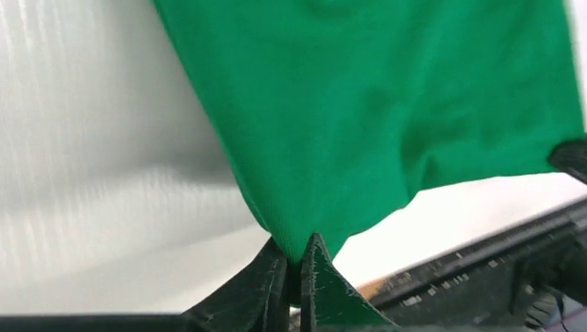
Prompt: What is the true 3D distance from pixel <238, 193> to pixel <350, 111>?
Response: 7.4 centimetres

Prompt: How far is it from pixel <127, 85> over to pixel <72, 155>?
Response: 3.7 centimetres

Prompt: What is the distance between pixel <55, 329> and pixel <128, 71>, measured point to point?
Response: 15.4 centimetres

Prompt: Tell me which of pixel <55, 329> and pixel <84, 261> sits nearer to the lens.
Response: pixel <55, 329>

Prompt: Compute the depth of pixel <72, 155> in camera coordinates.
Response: 16.9 centimetres

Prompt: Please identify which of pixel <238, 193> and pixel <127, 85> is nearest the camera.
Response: pixel <127, 85>

